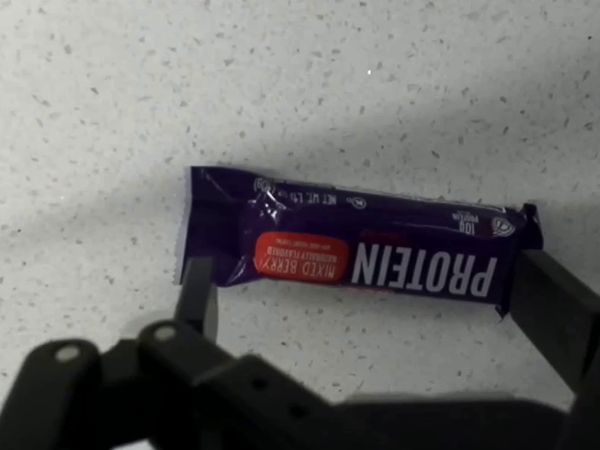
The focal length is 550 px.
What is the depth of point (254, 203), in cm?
21.0
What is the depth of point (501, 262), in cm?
21.7
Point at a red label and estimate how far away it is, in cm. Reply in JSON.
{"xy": [304, 257], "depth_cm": 21.1}
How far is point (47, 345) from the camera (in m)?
0.109
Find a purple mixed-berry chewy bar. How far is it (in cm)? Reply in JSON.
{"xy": [281, 229], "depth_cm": 20.9}
